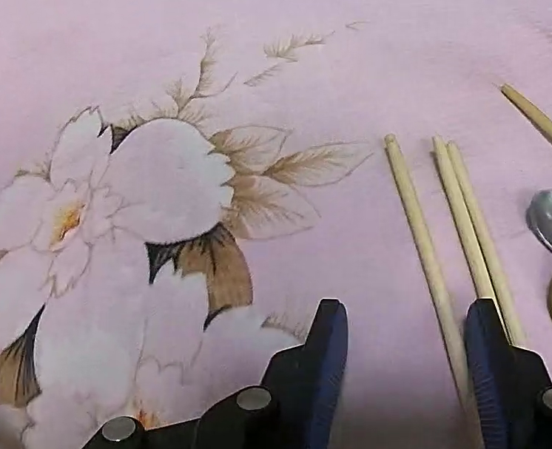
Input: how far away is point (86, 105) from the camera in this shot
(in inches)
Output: I'd say 6.9 inches.
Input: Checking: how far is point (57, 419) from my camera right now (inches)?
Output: Roughly 4.4 inches.
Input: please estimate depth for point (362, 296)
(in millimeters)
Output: I'd estimate 130 millimeters.
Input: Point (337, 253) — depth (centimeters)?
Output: Maybe 13.8 centimeters.
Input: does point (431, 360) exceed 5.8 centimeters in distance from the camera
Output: Yes
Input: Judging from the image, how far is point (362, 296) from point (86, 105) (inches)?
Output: About 5.3 inches.
